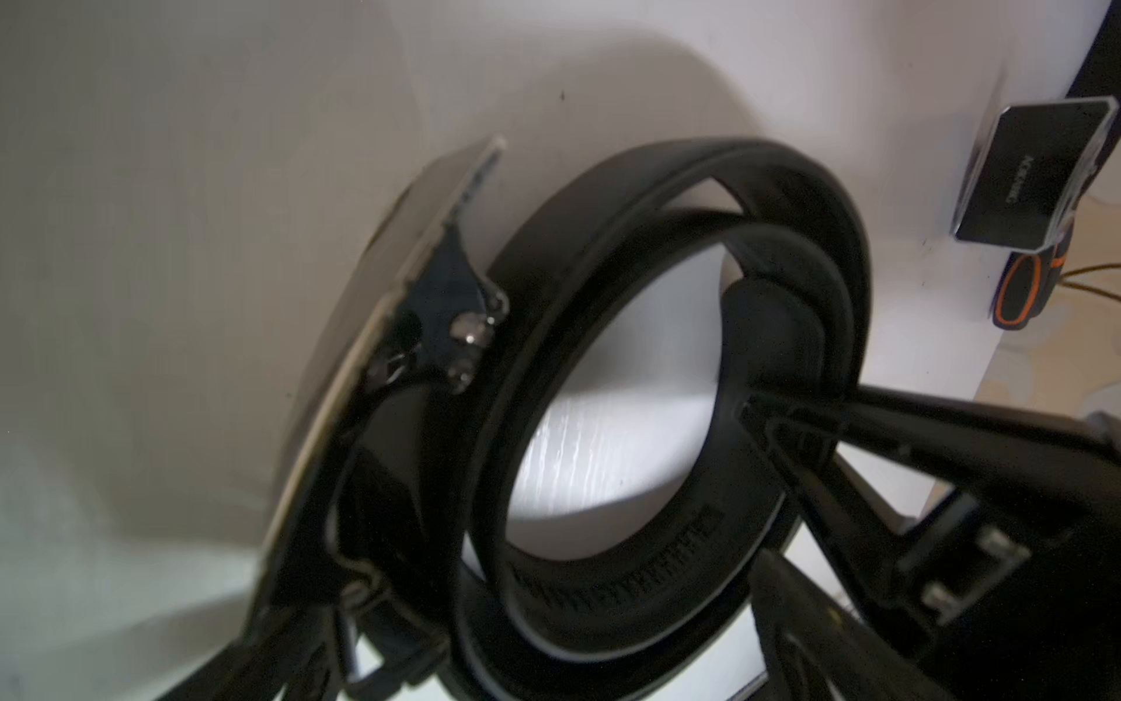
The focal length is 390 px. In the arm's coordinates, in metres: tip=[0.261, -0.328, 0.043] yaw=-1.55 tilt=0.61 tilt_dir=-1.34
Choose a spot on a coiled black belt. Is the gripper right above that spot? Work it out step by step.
Coiled black belt: at (605, 602)
Spot straight below the gripper: (508, 503)
Gap right in the image ≈ 0.027 m
Gap up in the image ≈ -0.043 m
Image right, in the arm's axes = (cos(yaw), sin(yaw)) = (cos(-1.55), sin(-1.55)) = (0.021, -1.000)
Image up, in the arm's axes = (-sin(yaw), cos(yaw)) = (1.000, 0.021)
Move = gap right · image right + gap up · image up = 0.027 · (0.021, -1.000) + (-0.043) · (1.000, 0.021) = (-0.042, -0.028) m
Goal = tip + move = (0.261, -0.328) + (-0.042, -0.028) = (0.219, -0.356) m
Length of the move = √((-0.042)² + (-0.028)²) = 0.050 m
Lined up (within 0.02 m)? 0.050 ≥ 0.02, so no
